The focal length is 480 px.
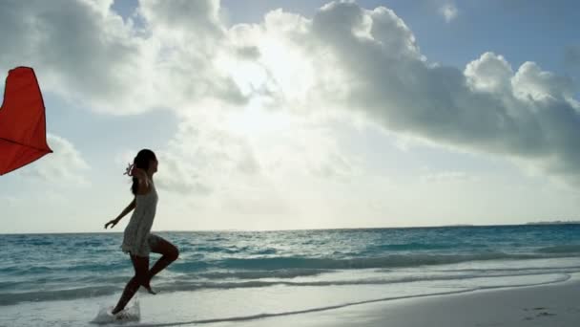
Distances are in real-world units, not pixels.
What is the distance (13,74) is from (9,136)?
745 millimetres

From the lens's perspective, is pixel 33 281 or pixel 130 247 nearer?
pixel 130 247

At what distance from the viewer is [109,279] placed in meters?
13.5

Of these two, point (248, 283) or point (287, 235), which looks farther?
point (287, 235)

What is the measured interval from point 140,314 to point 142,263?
5.28 ft

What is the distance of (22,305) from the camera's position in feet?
29.9

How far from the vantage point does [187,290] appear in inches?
412

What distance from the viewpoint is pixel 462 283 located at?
10852mm

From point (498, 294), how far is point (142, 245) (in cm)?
616

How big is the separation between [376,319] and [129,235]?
338 cm

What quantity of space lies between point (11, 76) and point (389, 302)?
20.8 feet

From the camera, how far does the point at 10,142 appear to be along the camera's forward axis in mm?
5227

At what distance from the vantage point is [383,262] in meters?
18.5

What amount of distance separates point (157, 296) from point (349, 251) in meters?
20.3

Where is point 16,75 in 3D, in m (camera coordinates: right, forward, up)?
(-3.09, 5.42, 1.00)

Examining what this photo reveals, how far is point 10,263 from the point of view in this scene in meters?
23.9

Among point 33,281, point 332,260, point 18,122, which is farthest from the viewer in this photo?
point 332,260

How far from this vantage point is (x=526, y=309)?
263 inches

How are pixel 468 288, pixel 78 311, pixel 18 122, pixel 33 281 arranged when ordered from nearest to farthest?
pixel 18 122 → pixel 78 311 → pixel 468 288 → pixel 33 281

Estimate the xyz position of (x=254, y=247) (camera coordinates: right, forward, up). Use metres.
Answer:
(-2.70, 36.12, -6.29)

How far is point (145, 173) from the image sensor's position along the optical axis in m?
5.86

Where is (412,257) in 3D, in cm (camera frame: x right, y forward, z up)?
(497, 1942, -381)

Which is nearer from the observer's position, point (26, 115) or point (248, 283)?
point (26, 115)
